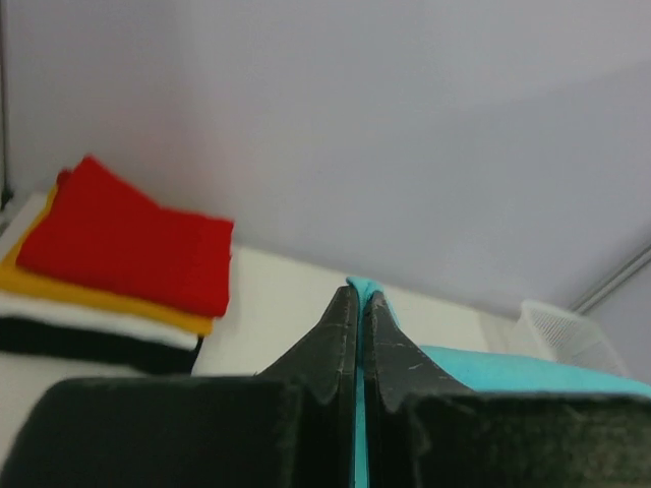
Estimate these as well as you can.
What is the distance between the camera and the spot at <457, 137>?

0.710 m, roughly.

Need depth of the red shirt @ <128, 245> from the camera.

0.607 m, roughly.

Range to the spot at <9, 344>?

Somewhere near 0.548 m.

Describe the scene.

A dark two-fingered gripper is holding a piece of turquoise fabric over a white surface. To the left is a stack of folded cloth in red, yellow, white and black, and a white basket-like object sits on the right. A plain pale wall fills the background.

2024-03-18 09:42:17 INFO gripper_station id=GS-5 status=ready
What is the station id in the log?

The station id is GS-5.

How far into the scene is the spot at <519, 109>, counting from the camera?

Somewhere near 0.680 m.

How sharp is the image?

The image is rather soft and slightly blurry.

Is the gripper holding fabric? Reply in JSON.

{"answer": "yes"}

